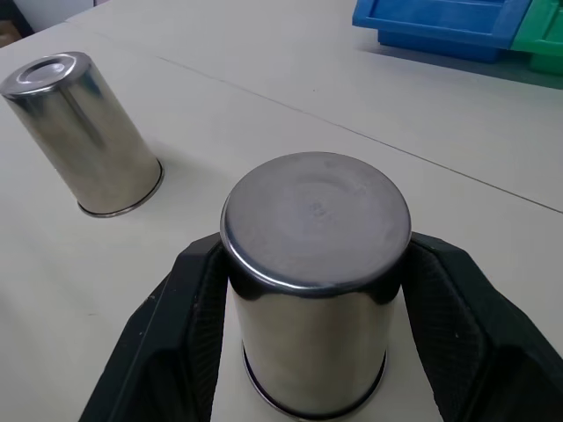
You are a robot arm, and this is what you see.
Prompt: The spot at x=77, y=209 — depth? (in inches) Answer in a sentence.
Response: The spot at x=77, y=209 appears at a camera distance of 9.0 inches.

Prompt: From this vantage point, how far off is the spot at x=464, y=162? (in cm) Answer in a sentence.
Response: Relative to the camera, the spot at x=464, y=162 sits at a depth of 21.1 centimeters.

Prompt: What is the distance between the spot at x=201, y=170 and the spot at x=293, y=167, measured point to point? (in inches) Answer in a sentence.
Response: The segment joining the spot at x=201, y=170 and the spot at x=293, y=167 has a length of 5.9 inches.

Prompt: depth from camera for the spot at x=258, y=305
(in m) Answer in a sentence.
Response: The spot at x=258, y=305 sits 0.082 meters from the camera.

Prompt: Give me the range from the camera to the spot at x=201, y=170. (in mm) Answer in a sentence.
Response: The estimated depth of the spot at x=201, y=170 from the camera is 238 millimeters.

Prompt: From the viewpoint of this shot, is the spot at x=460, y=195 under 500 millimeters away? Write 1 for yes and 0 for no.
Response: 1

